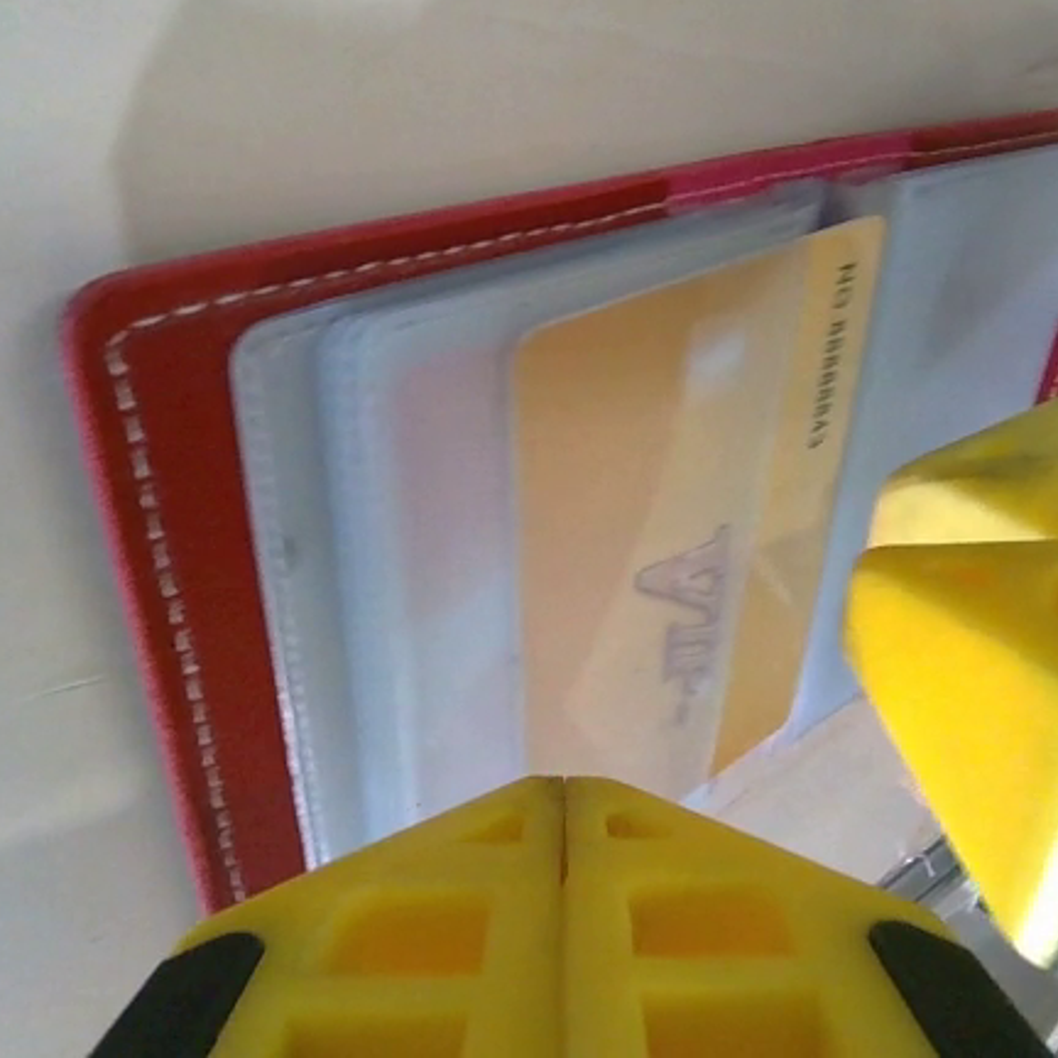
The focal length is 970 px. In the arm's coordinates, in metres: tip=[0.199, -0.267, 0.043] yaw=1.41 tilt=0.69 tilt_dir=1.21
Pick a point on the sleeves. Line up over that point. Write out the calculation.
Sleeves: at (378, 544)
Spot straight below the gripper: (463, 721)
Gap right in the picture ≈ -0.006 m
Gap up in the picture ≈ 0.027 m
Picture right, in the arm's axes = (cos(yaw), sin(yaw)) = (cos(1.41), sin(1.41)) = (0.160, 0.987)
Picture up, in the arm's axes = (-sin(yaw), cos(yaw)) = (-0.987, 0.160)
Move = gap right × picture right + gap up × picture up = -0.006 × (0.160, 0.987) + 0.027 × (-0.987, 0.160) = (-0.028, -0.002) m
Goal = tip + move = (0.199, -0.267) + (-0.028, -0.002) = (0.171, -0.269) m
Length of the move = √((-0.028)² + (-0.002)²) = 0.028 m
Lined up before the move (within 0.02 m)? 0.028 ≥ 0.02, so no
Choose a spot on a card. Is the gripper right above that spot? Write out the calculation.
Card: at (660, 520)
Spot straight below the gripper: (463, 721)
Gap right in the picture ≈ 0.028 m
Gap up in the picture ≈ 0.015 m
Picture right, in the arm's axes = (cos(yaw), sin(yaw)) = (cos(1.41), sin(1.41)) = (0.160, 0.987)
Picture up, in the arm's axes = (-sin(yaw), cos(yaw)) = (-0.987, 0.160)
Move = gap right × picture right + gap up × picture up = 0.028 × (0.160, 0.987) + 0.015 × (-0.987, 0.160) = (-0.010, 0.030) m
Goal = tip + move = (0.199, -0.267) + (-0.010, 0.030) = (0.189, -0.237) m
Length of the move = √((-0.010)² + 0.030²) = 0.032 m
Lined up (within 0.02 m)? 0.032 ≥ 0.02, so no
